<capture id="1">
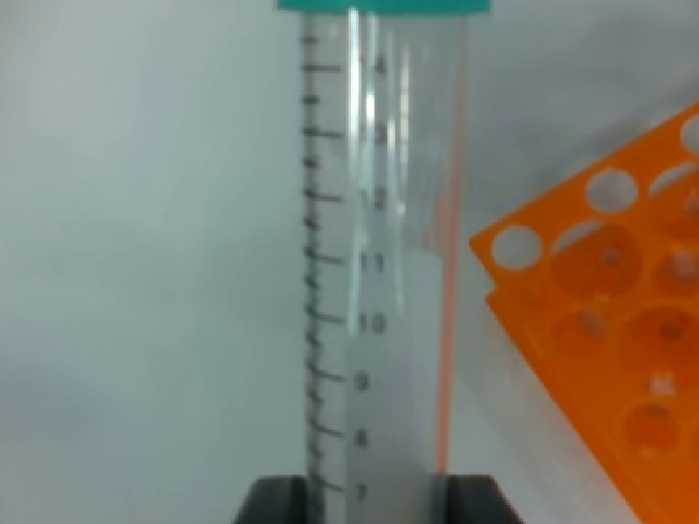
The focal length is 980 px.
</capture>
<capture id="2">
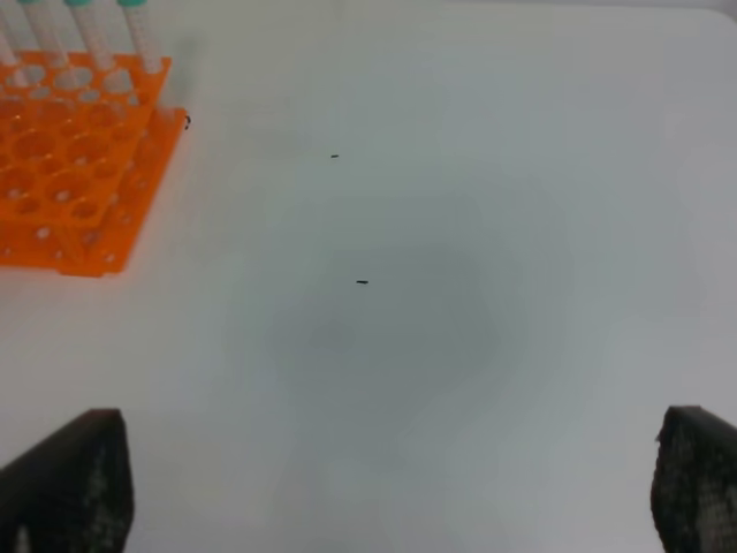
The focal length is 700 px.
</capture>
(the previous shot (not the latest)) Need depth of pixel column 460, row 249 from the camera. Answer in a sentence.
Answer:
The camera is separated from pixel column 460, row 249 by 35.8 cm.
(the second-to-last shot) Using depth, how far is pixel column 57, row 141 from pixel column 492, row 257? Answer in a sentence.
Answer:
Measured point to point, pixel column 57, row 141 and pixel column 492, row 257 are 20.9 cm apart.
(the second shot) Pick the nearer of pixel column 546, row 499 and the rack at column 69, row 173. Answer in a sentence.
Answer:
From the camera's viewpoint, the closer of pixel column 546, row 499 and the rack at column 69, row 173 is pixel column 546, row 499.
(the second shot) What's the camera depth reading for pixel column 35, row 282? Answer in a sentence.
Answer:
The camera sees pixel column 35, row 282 at a depth of 47.7 cm.
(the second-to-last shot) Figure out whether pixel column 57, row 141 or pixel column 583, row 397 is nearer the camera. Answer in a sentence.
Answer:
Of pixel column 583, row 397 and pixel column 57, row 141, the lower depth value goes to pixel column 583, row 397.
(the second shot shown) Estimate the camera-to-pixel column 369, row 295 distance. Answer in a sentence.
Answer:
The estimated depth of pixel column 369, row 295 from the camera is 46.5 cm.
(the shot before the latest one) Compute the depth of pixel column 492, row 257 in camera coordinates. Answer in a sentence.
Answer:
Seen from the camera, pixel column 492, row 257 lies at a depth of 31.7 cm.
